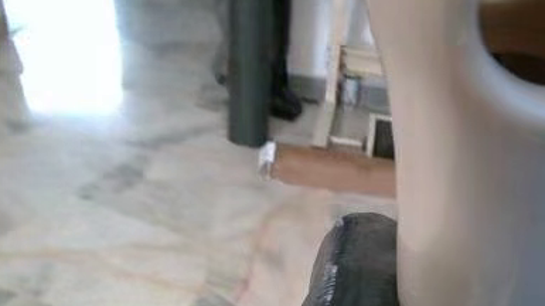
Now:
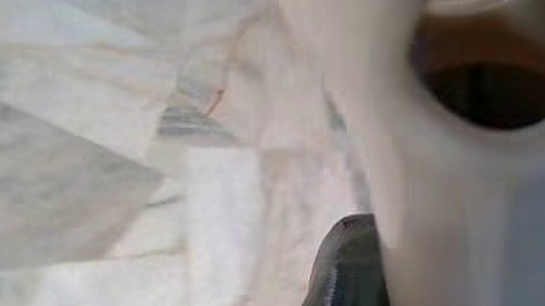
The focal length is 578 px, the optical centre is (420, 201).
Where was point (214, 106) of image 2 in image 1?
[240, 295]
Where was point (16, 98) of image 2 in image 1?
[58, 300]
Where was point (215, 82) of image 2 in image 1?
[241, 273]
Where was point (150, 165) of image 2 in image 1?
out of view
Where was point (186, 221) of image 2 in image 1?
out of view
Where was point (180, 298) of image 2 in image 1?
out of view
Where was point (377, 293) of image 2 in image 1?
on the gripper
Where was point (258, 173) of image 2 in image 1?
out of view
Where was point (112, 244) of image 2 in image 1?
out of view
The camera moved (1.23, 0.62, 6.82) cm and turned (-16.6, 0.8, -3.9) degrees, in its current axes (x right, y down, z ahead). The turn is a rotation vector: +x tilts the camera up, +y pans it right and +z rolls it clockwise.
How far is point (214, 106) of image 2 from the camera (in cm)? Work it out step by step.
Match in image 1: (240, 295)
Lens distortion: small
Without the rotation = (240, 295) rotated by (16.6, -0.8, 3.9) degrees = (231, 114)
Disparity in x = 231 - 214 = 17 px
Pixels from centre = 231 - 420 = -189 px
Depth = (focal length * move right - pixels from centre * move ahead) / disparity = (578 * 1.23 - (-189) * 6.82) / 17 = (710.94 - (-1288.98)) / 17 = 1999.92 / 17 = 117.6 cm
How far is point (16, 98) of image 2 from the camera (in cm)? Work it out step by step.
Match in image 1: (58, 300)
Lens distortion: small
Without the rotation = (58, 300) rotated by (16.6, -0.8, 3.9) degrees = (47, 106)
Disparity in x = 47 - 16 = 31 px
Pixels from centre = 47 - 420 = -373 px
Depth = (focal length * move right - pixels from centre * move ahead) / disparity = (578 * 1.23 - (-373) * 6.82) / 31 = (710.94 - (-2543.86)) / 31 = 3254.8 / 31 = 105.0 cm
